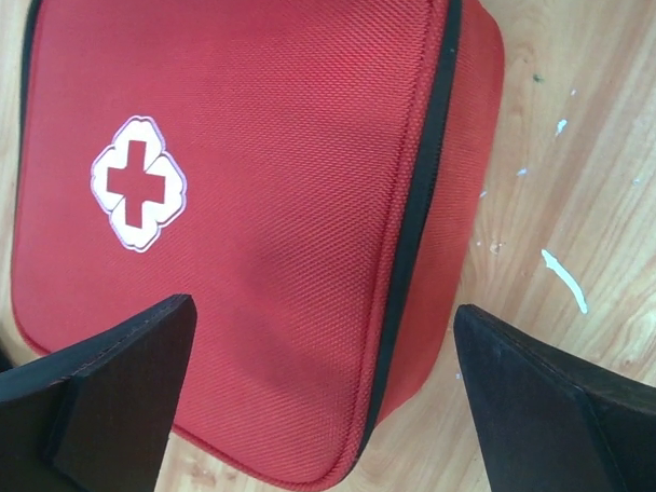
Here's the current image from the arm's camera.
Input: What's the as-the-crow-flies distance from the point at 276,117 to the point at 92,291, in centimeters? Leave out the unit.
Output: 13.7
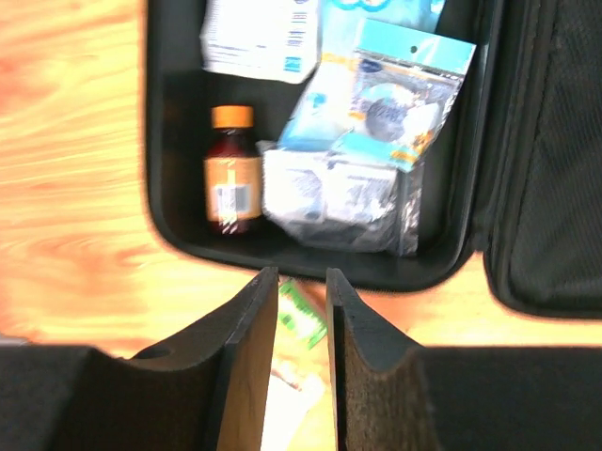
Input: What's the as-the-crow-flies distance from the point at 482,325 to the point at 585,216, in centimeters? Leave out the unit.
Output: 13.1
